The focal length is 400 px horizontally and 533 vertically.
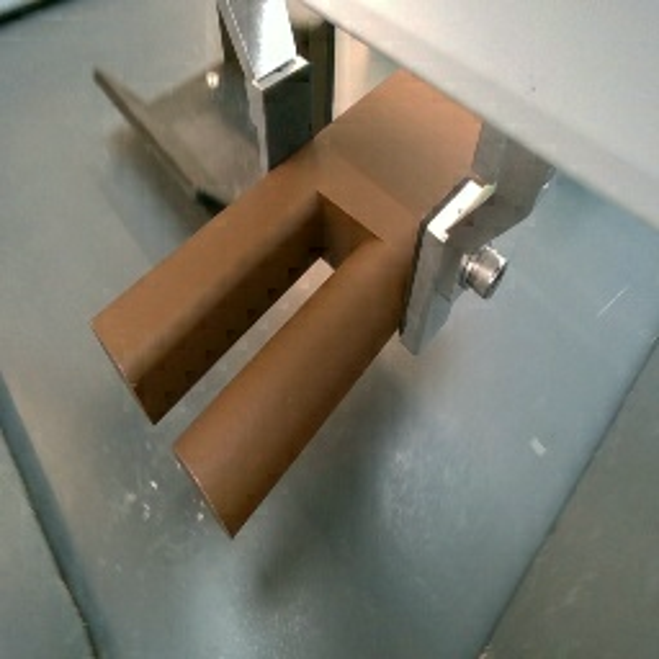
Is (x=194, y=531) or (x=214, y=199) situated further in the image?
(x=214, y=199)

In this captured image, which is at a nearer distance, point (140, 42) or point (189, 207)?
point (189, 207)

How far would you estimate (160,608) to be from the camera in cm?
16.1

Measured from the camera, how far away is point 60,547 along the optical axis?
6.69 inches

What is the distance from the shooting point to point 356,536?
0.175 meters

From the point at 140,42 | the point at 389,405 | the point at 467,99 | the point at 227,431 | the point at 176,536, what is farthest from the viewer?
the point at 140,42

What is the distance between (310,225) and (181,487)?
0.352ft

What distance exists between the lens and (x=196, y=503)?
17.9 cm

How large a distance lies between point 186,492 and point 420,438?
0.111 metres

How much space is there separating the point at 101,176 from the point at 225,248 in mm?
190

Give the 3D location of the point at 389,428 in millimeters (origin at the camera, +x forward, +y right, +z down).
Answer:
(197, 33, 35)

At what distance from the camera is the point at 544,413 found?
20.3cm

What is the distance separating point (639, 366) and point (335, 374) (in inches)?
7.64

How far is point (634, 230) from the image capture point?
10.27 inches

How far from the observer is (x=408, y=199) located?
0.474 feet

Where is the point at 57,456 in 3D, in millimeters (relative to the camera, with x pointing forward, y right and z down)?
(187, -124, 44)

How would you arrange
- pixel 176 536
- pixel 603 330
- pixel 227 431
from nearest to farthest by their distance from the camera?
pixel 227 431, pixel 176 536, pixel 603 330

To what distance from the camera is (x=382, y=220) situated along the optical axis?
13.9 cm

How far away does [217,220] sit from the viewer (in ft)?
0.463

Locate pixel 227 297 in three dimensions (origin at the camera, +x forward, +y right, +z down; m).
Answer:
(0.131, -0.031, -0.009)

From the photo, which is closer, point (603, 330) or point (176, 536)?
point (176, 536)

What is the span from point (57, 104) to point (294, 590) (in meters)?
0.317
